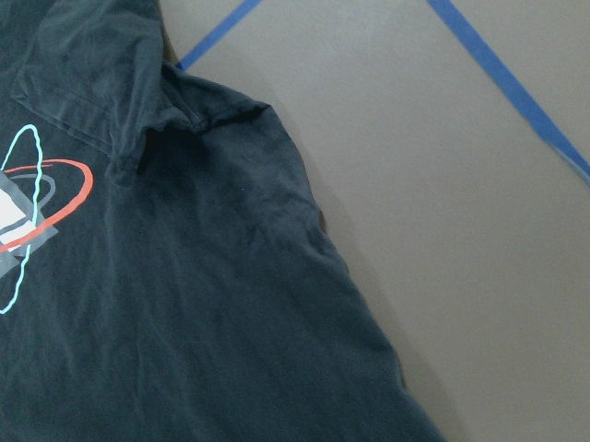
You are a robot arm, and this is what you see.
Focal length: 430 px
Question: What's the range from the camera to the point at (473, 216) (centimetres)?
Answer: 23.7 cm

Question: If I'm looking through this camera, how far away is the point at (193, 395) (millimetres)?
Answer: 283 mm

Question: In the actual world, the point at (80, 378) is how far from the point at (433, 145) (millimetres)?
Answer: 295 mm

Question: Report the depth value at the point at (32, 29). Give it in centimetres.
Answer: 37.4 cm

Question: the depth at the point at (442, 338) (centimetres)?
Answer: 23.8 cm

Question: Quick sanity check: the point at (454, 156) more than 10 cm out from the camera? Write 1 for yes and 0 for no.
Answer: 1

